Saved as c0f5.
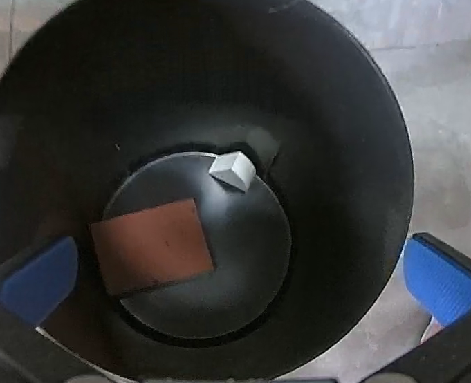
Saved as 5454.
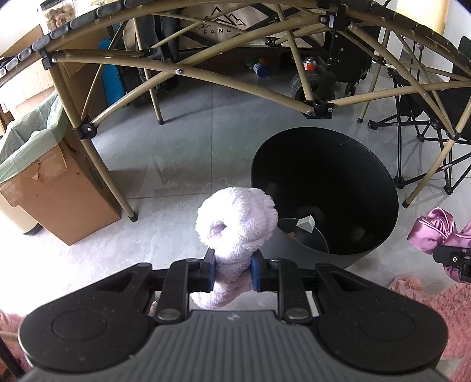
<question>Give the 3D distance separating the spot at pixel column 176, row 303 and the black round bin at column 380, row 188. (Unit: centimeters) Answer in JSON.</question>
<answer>{"answer_cm": 34.3}</answer>
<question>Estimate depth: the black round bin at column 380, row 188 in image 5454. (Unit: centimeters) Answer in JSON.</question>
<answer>{"answer_cm": 29.3}</answer>
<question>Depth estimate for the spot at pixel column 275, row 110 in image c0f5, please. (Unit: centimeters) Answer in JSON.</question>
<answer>{"answer_cm": 38.7}</answer>
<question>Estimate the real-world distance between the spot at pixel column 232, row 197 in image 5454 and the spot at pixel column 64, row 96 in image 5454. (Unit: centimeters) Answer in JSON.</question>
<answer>{"answer_cm": 33.3}</answer>
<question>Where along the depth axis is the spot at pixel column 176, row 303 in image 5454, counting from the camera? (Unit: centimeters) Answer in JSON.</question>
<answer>{"answer_cm": 6.5}</answer>
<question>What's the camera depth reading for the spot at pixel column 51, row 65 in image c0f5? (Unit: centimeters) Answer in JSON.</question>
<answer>{"answer_cm": 27.2}</answer>
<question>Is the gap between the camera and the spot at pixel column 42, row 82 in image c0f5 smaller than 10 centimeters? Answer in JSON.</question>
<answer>{"answer": false}</answer>
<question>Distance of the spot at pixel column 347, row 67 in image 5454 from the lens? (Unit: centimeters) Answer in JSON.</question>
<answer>{"answer_cm": 75.3}</answer>
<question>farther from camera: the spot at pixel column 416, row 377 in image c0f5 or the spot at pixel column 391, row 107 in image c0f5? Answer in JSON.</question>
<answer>{"answer": "spot at pixel column 391, row 107 in image c0f5"}</answer>
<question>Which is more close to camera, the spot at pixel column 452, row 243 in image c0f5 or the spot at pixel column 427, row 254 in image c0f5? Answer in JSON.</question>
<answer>{"answer": "spot at pixel column 427, row 254 in image c0f5"}</answer>
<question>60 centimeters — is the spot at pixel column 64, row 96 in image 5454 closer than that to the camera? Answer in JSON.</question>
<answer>{"answer": true}</answer>
